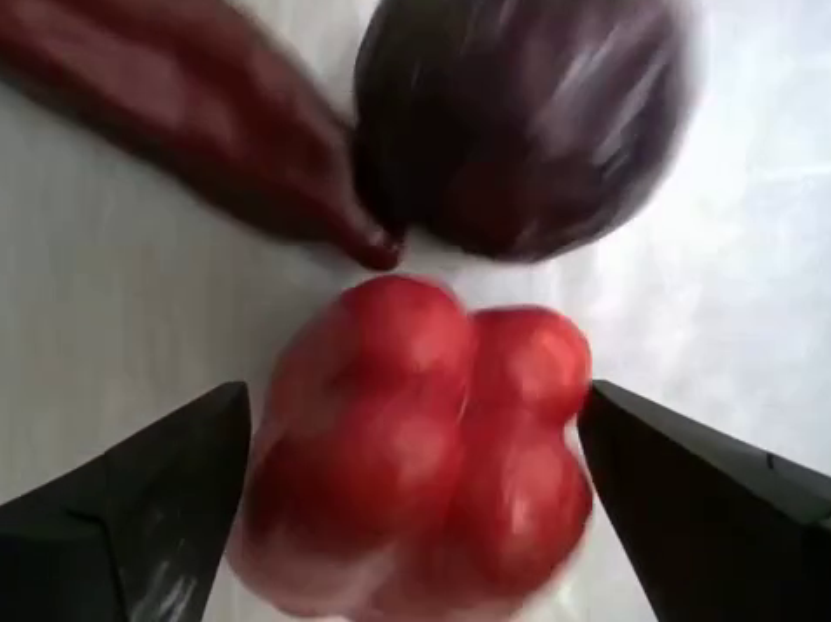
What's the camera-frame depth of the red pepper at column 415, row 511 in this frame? roughly 8.0 cm
